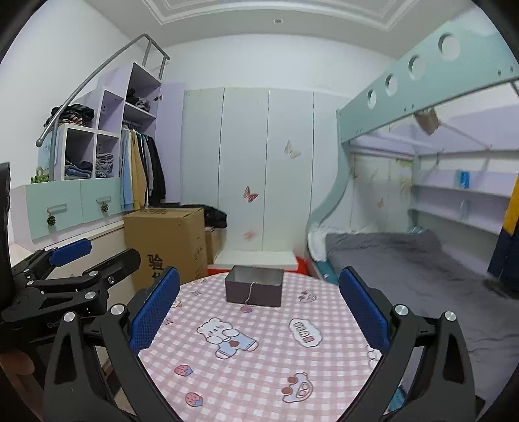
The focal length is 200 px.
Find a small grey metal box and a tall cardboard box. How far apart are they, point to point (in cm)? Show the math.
Small grey metal box: at (247, 284), depth ≈ 46.2 cm
Tall cardboard box: at (166, 236), depth ≈ 100.3 cm
Difference in the image plane ≈ 47.1 cm
Depth difference = 100.3 − 46.2 = 54.1 cm
Distance = √(difference in the image plane² + depth difference²) = √(47.1² + 54.1²) = 71.7 cm
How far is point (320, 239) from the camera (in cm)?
156.6
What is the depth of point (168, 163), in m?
1.568
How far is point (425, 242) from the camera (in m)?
1.226
